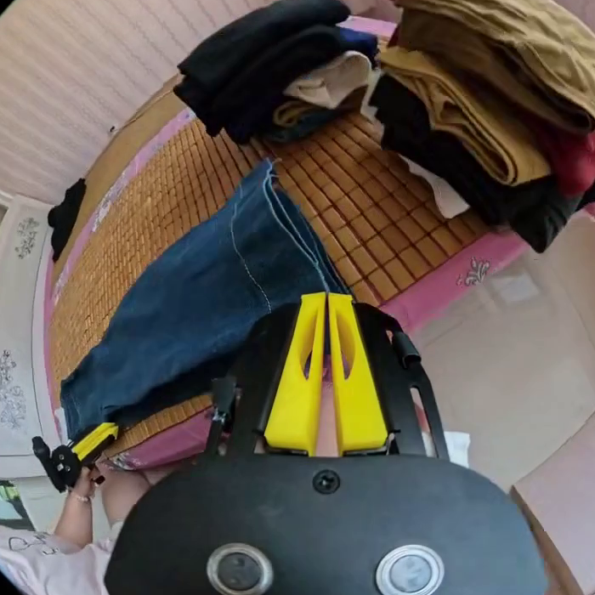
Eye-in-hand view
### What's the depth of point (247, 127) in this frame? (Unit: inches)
Approximately 12.1 in.

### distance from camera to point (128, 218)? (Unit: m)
0.617 m, roughly.

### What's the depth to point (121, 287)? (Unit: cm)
Approximately 53.8 cm.

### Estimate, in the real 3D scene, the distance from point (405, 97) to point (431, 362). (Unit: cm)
Close to 71.3 cm.

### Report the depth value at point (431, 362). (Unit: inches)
Roughly 26.1 in.

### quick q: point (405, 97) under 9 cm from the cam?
no

